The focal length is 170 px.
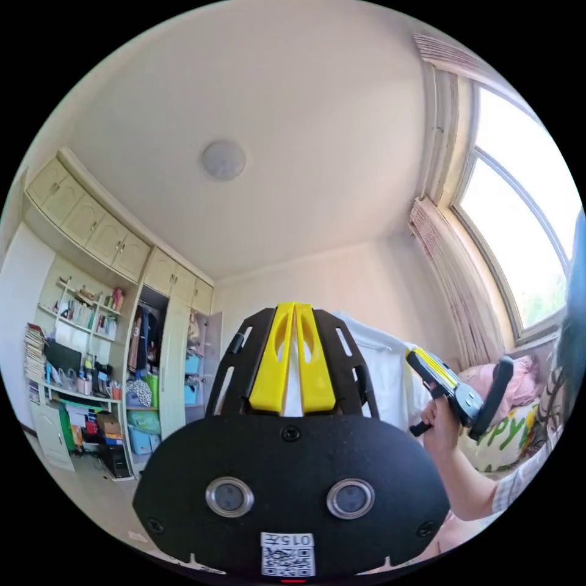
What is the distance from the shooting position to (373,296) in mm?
2309

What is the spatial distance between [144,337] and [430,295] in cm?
398.1

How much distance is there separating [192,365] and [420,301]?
360.8 cm

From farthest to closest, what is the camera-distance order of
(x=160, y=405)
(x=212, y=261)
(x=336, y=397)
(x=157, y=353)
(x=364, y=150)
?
(x=212, y=261) → (x=157, y=353) → (x=160, y=405) → (x=364, y=150) → (x=336, y=397)

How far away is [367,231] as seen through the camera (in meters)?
2.393

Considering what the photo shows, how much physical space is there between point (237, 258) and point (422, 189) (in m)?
2.908

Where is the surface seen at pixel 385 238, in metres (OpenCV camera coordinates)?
(1.550, -1.016, 2.583)

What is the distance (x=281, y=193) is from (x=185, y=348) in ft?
8.094

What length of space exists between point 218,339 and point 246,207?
2.024 metres

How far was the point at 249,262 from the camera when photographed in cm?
275.2

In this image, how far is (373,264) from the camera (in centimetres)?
250.0

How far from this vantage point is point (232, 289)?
2921 mm

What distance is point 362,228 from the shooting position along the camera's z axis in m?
2.328

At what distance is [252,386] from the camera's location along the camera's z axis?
67 millimetres

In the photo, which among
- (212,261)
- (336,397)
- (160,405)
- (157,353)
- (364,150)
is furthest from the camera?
(212,261)

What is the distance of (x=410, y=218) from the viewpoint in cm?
216.5

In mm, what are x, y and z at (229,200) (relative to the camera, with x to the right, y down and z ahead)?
(-728, -1082, 1645)

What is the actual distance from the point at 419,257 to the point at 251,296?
2.858 metres

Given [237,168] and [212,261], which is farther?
[212,261]

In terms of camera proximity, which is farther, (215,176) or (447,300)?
(447,300)

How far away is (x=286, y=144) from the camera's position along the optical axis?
1.170 meters

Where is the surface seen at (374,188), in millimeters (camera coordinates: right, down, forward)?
(954, -1308, 1669)
